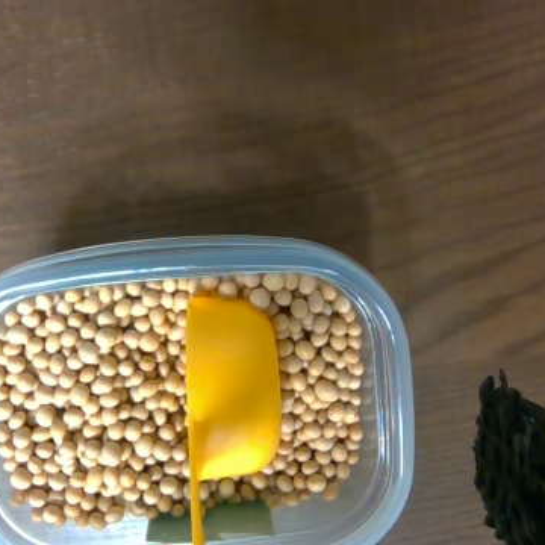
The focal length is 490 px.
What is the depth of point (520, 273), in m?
0.23
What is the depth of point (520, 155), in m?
0.22
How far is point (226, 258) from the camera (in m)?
0.16
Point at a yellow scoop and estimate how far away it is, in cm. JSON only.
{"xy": [232, 355], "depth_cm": 16.6}
